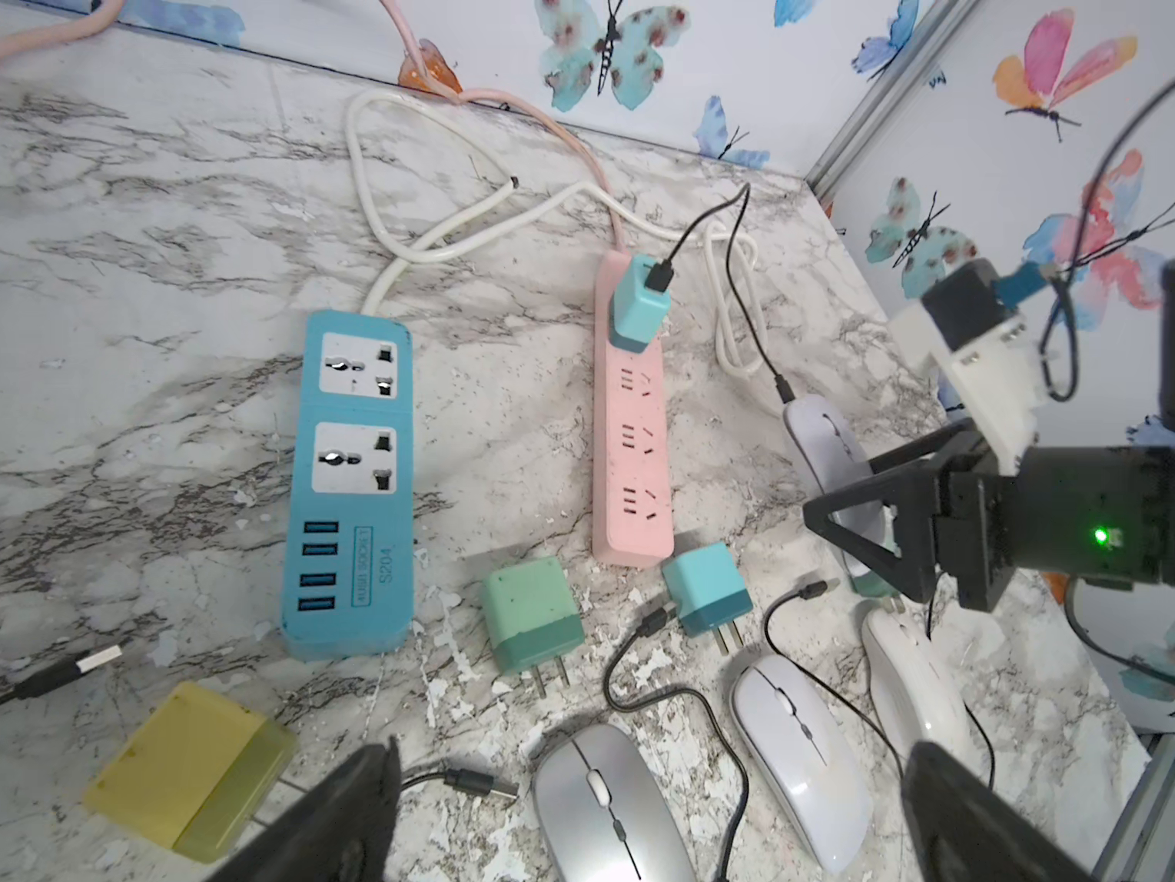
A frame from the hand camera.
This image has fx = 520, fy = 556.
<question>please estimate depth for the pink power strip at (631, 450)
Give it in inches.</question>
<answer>approximately 12.6 inches</answer>
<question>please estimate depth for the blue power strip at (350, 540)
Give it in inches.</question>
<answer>approximately 8.9 inches</answer>
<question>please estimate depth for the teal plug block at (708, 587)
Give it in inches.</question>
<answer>approximately 12.0 inches</answer>
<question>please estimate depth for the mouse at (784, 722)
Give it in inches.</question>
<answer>approximately 11.6 inches</answer>
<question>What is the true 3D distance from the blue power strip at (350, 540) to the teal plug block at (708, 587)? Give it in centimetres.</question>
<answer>approximately 18.8 centimetres</answer>
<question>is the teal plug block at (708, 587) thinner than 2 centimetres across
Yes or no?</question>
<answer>no</answer>
